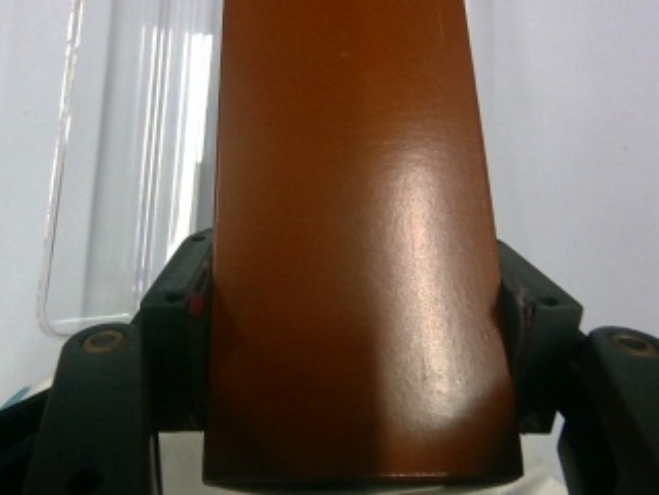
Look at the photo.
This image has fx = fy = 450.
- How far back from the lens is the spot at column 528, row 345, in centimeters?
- 7.8 centimeters
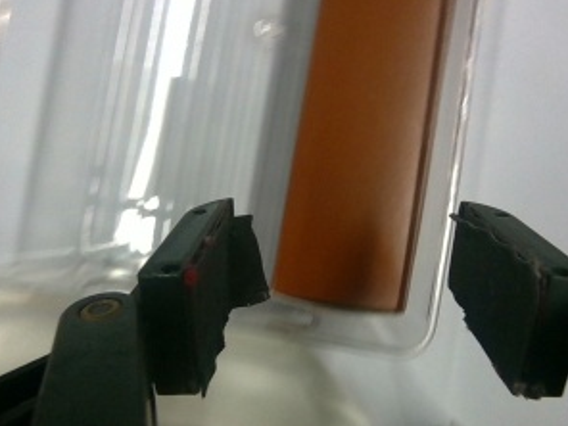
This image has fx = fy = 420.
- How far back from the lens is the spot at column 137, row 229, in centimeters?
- 21.3 centimeters
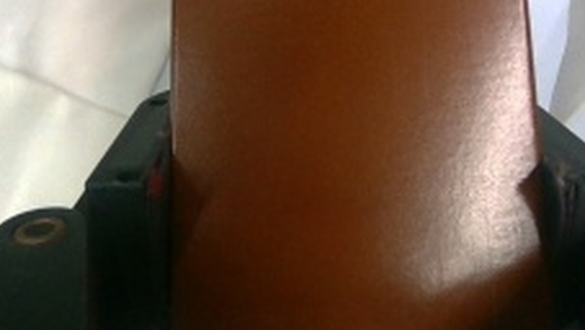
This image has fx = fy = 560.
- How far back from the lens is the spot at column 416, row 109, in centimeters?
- 8.5 centimeters
